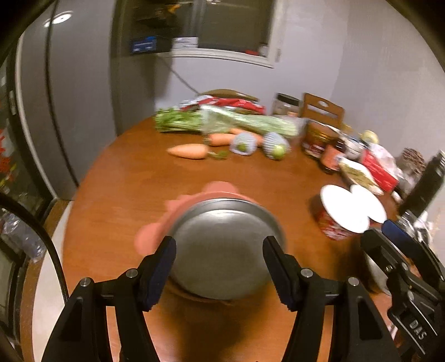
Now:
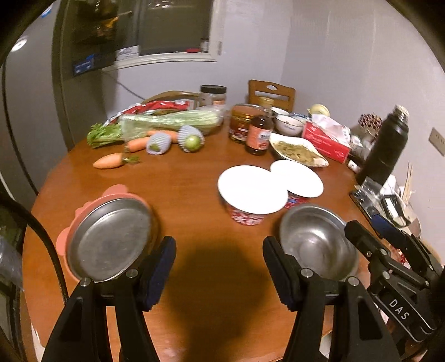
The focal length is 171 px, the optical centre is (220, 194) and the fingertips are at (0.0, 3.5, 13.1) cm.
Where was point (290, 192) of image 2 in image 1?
[369, 218]
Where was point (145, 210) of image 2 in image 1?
[267, 217]
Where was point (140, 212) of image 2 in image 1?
[258, 218]
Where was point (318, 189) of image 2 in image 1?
[383, 216]
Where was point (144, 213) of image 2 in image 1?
[264, 220]
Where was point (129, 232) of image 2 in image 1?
[244, 237]
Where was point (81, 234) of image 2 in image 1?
[178, 231]
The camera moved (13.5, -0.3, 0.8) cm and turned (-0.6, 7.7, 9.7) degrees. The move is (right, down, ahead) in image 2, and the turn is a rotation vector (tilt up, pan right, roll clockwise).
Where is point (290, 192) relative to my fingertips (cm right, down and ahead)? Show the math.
Match in image 1: (369, 218)
Lens distortion: too large to triangulate
Depth by eye ~ 27.2 cm
Right of the camera ~ 11.8 cm
Down from the camera ~ -0.3 cm
Offset = (right, down, depth) - fingertips = (11.8, -0.3, 27.2) - (0.0, 3.5, 13.1) = (11.8, -3.8, 14.1) cm
Is that point where the fingertips would close? no
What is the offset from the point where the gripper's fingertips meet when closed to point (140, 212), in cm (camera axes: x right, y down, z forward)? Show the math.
Match in image 1: (258, 218)
Lens distortion: too large to triangulate
Depth by eye ~ 22.2 cm
Right of the camera ~ -11.4 cm
Down from the camera ~ 2.5 cm
Offset = (right, down, depth) - fingertips = (-11.4, 2.5, 22.2) - (0.0, 3.5, 13.1) = (-11.4, -1.0, 9.1) cm
Is that point where the fingertips would close? no
